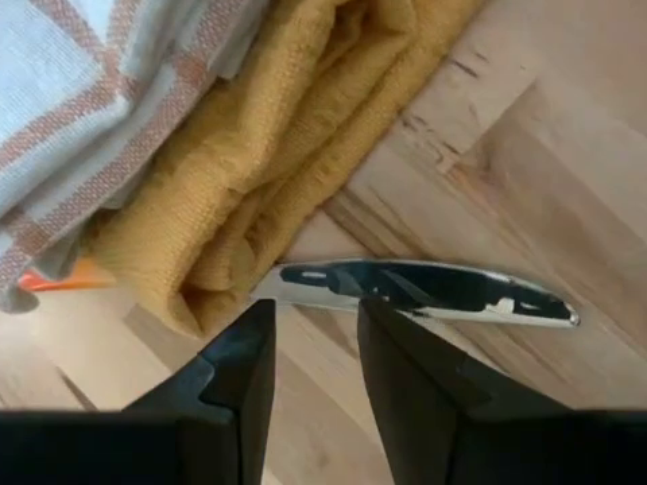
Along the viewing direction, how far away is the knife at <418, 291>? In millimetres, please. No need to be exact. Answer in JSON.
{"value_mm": 155}

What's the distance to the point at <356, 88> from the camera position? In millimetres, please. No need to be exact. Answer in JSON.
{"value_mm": 140}

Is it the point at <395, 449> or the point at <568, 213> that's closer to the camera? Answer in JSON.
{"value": "point at <395, 449>"}

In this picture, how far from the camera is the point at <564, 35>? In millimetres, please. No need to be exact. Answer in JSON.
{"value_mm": 139}

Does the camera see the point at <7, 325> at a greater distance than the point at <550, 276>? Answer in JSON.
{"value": true}

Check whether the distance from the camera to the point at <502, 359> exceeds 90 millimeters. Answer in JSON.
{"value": true}

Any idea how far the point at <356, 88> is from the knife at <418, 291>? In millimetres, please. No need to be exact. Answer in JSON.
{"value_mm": 71}

